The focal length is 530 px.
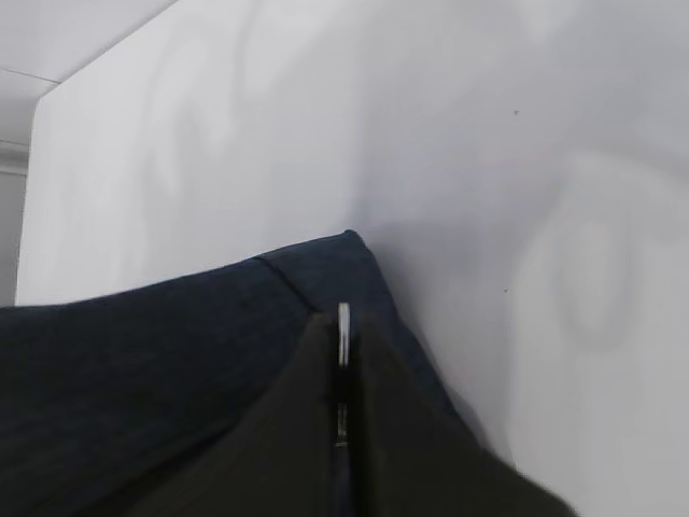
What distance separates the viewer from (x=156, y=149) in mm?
431

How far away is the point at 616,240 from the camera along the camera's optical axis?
0.562 ft

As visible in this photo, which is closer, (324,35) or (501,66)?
(501,66)

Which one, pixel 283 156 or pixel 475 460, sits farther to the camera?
pixel 283 156

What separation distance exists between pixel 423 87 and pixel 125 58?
0.371 meters

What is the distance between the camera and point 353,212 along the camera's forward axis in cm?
26.0

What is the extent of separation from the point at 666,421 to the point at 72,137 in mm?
616

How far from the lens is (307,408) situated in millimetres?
80

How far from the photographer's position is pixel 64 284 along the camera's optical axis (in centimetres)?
57.6

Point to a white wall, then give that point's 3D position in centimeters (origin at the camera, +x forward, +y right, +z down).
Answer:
(483, 161), at (20.8, 5.4, -3.1)

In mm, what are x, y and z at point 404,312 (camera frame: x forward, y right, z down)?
(232, 25, 32)

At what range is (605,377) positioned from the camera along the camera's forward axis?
17.1 centimetres

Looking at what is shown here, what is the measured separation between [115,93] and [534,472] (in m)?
0.484

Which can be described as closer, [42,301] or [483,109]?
[483,109]

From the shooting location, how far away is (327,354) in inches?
3.80

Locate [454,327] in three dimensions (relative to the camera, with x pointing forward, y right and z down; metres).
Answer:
(0.213, 0.043, 0.036)

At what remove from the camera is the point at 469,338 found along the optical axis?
0.682ft

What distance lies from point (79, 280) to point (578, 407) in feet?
1.659
